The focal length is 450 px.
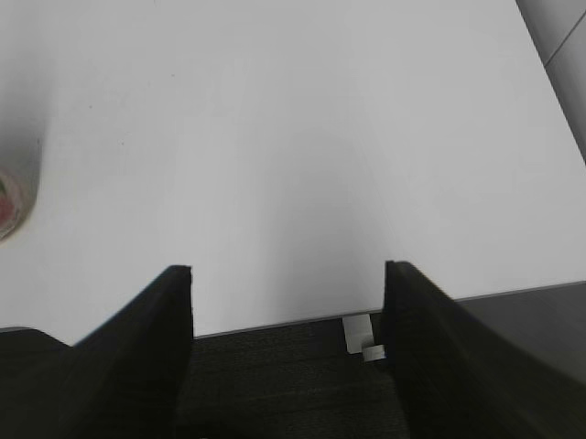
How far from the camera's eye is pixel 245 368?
3.206 feet

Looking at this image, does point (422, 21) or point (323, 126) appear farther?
point (422, 21)

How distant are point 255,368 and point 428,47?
2.583 ft

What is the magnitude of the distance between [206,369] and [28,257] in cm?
72.1

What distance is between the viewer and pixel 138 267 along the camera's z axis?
1.080ft

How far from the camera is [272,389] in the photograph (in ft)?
3.15

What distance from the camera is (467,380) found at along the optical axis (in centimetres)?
6.9

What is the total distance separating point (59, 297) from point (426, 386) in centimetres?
30.3

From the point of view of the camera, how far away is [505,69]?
392 millimetres

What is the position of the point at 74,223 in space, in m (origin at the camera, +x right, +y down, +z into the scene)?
(-0.167, 0.016, 0.343)

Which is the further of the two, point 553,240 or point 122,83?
point 122,83

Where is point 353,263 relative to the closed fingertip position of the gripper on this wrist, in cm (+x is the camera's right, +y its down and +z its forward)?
(4.4, 1.9, 20.8)

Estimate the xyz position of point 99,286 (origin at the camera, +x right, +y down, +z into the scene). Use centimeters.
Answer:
(-14.0, 6.0, 32.4)

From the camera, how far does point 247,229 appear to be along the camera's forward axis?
340mm

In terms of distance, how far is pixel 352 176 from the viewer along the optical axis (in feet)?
1.17

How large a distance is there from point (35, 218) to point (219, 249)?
0.470 ft

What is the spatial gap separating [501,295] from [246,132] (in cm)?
24.8

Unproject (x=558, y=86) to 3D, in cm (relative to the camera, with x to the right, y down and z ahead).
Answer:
(24.5, -10.8, 42.2)

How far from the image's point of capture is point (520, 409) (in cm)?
6.0

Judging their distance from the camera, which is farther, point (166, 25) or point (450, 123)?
point (166, 25)

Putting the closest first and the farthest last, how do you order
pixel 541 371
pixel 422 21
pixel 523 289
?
pixel 541 371 → pixel 523 289 → pixel 422 21

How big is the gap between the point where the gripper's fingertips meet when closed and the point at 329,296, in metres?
0.20

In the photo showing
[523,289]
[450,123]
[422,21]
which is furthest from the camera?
[422,21]

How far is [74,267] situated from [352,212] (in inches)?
8.21

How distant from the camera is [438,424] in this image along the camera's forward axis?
0.08m

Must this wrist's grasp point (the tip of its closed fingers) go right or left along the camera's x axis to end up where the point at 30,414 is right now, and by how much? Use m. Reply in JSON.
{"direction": "left", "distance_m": 0.034}

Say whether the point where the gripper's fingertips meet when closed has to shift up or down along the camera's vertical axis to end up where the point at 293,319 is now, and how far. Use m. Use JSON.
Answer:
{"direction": "down", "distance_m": 0.057}
